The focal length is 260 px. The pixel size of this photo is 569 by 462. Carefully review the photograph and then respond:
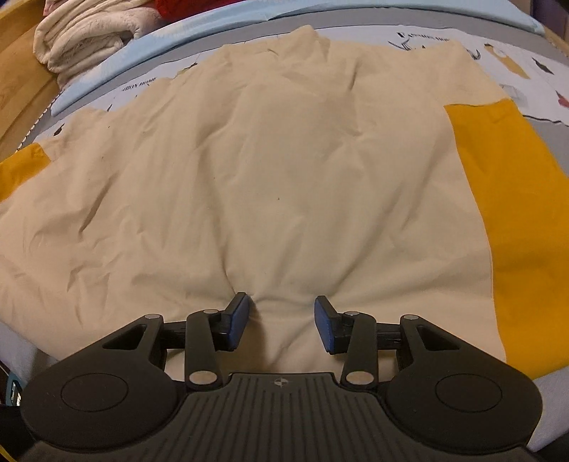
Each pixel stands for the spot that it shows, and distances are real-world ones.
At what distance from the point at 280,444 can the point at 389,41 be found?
532mm

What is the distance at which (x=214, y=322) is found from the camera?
9.7 cm

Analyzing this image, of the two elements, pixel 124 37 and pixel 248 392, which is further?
pixel 124 37

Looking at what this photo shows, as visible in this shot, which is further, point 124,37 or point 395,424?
point 124,37

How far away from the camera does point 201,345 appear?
2.84 inches

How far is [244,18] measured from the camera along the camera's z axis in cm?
52.1

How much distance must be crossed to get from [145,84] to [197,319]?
57.4cm

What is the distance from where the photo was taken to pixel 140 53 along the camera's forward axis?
0.554 m

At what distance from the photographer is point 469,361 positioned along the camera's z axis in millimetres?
54

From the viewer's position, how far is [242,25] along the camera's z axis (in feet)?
1.711

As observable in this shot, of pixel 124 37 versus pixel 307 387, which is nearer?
pixel 307 387

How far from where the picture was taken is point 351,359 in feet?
0.216

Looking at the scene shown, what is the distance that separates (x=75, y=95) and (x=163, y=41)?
14.10 inches

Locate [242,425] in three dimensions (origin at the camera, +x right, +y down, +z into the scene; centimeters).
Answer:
(-0.8, 3.7, 4.2)

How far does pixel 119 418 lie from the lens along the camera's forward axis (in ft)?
0.122

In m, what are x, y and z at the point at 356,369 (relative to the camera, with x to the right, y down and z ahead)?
(0.019, 0.034, 0.061)

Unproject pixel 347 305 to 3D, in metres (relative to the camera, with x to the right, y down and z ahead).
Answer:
(0.033, 0.034, 0.129)

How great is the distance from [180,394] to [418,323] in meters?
0.079

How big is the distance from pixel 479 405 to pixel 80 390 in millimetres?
92

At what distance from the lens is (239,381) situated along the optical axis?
0.056m
